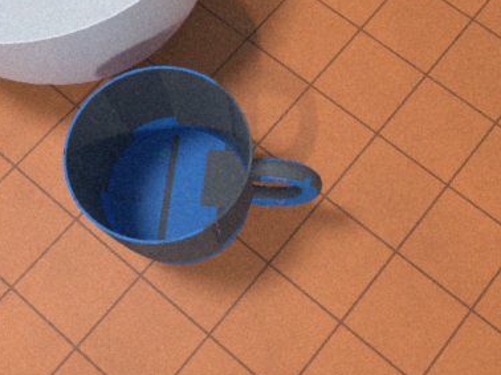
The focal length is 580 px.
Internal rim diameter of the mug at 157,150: 0.08 m
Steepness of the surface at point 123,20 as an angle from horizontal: 89 deg
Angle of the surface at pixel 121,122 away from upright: 2 deg
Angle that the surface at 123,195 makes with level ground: 0 deg
